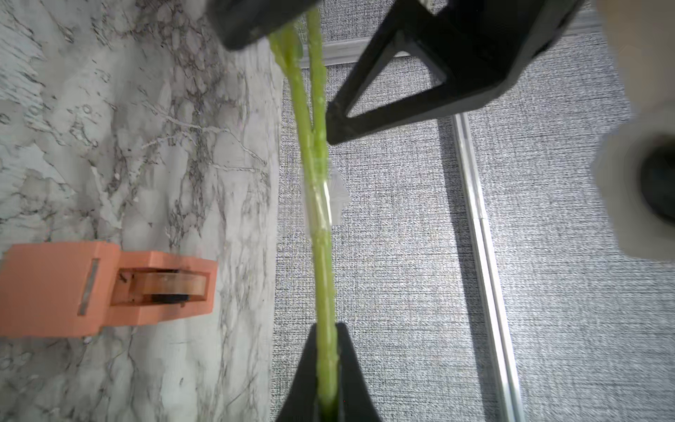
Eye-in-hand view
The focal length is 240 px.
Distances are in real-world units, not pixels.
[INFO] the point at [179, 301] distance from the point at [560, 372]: 0.646 m.
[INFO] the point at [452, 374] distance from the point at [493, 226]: 0.297 m.
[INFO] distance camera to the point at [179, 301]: 0.176 m.
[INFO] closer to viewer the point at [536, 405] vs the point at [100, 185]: The point at [100, 185].
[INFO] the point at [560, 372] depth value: 0.440 m.
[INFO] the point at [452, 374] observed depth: 0.469 m.
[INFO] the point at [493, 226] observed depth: 0.513 m.
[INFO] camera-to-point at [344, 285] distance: 0.540 m.
